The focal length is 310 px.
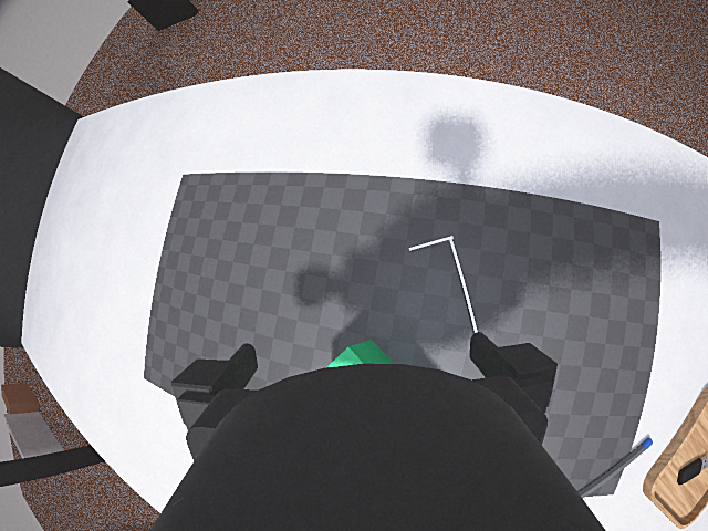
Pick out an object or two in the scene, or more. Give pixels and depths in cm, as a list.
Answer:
- pencil (616, 468): 13.3 cm
- hex key (459, 272): 19.3 cm

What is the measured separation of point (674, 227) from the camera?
15.3 cm

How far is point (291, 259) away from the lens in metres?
0.229

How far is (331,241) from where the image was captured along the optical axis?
22.3 cm

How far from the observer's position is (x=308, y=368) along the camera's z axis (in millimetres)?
211

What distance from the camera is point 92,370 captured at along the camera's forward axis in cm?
28.5

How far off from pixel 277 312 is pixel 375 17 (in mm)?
1575

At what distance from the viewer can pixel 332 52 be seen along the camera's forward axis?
3.911 feet

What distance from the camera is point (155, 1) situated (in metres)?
1.457

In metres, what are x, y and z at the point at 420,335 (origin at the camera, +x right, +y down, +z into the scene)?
(0.043, 0.046, 0.196)

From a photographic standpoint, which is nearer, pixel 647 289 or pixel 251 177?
pixel 647 289

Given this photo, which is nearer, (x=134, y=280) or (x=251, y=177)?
(x=251, y=177)

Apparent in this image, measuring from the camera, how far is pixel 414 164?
0.218 m

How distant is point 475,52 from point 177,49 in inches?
78.44

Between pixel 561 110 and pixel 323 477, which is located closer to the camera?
pixel 323 477

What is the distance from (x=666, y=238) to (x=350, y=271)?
25.5 cm

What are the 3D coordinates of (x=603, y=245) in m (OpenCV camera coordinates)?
(0.176, -0.014, 0.170)

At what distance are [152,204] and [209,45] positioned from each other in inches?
75.56
